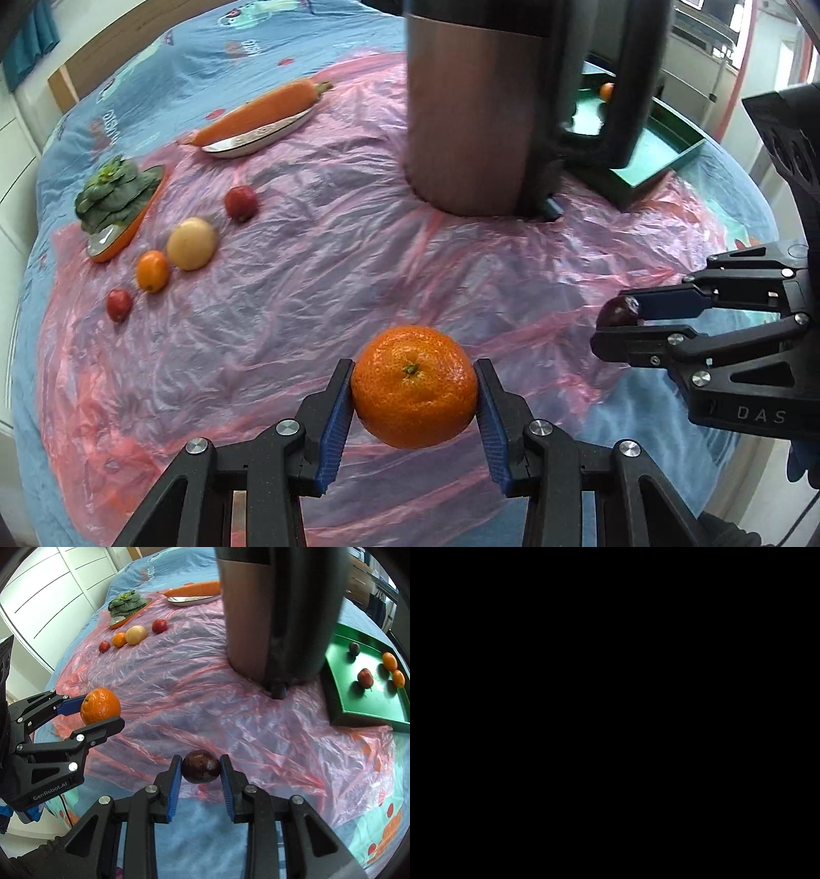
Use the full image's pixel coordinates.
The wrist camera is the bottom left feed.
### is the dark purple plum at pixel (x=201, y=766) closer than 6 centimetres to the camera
No.

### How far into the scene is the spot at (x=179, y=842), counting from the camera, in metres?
Estimated at 0.133 metres.

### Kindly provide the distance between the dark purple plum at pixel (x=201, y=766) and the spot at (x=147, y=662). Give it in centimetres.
I'd say 22.1 centimetres.

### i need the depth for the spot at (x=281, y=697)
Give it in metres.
I'd estimate 0.168 metres.

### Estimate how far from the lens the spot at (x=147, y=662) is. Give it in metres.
The camera is 0.256 metres from the spot at (x=147, y=662).

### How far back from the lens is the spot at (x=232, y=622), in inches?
6.2 inches, roughly.

